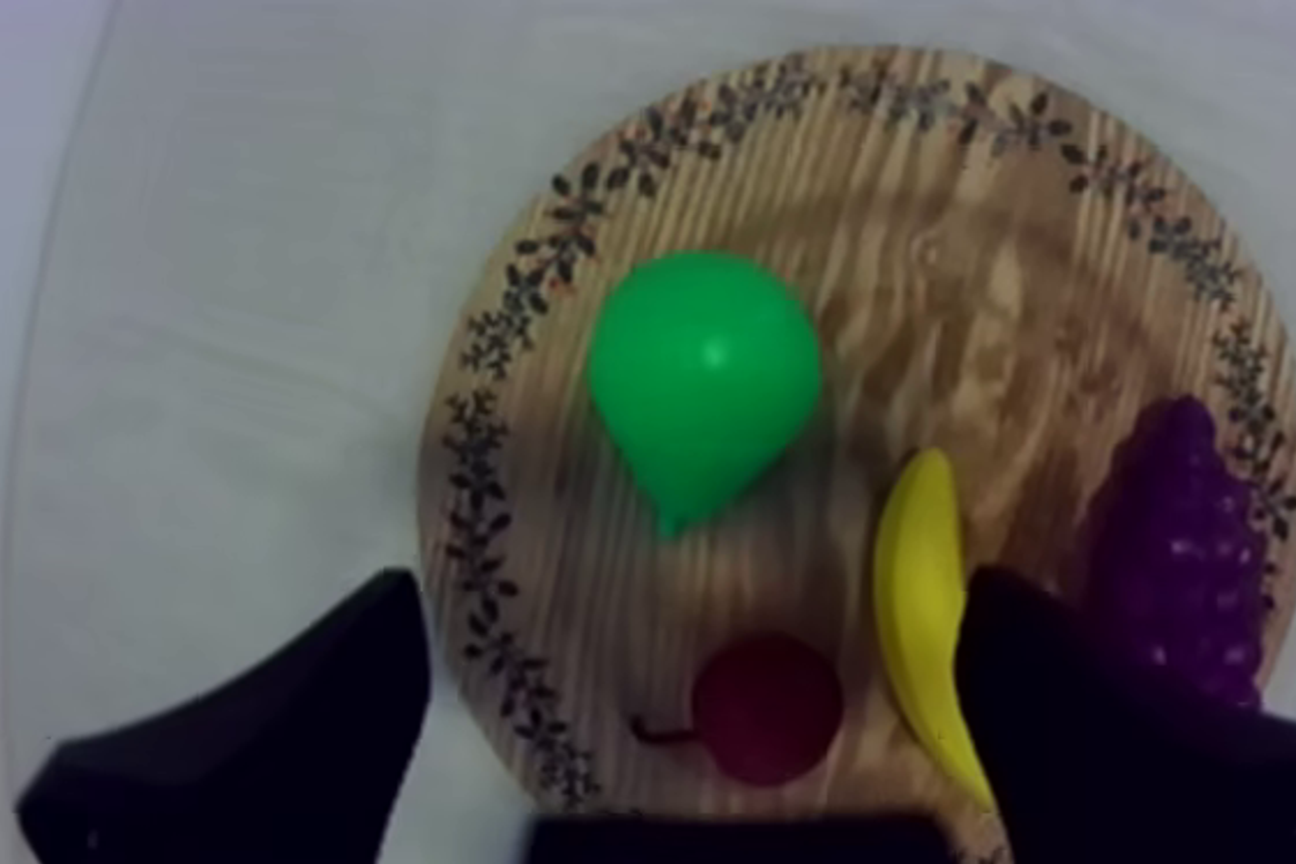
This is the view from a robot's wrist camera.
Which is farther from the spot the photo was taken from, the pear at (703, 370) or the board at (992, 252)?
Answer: the board
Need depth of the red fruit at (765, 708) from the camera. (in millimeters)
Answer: It's about 269mm away.
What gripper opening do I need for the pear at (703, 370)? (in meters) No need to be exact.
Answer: About 0.07m across.
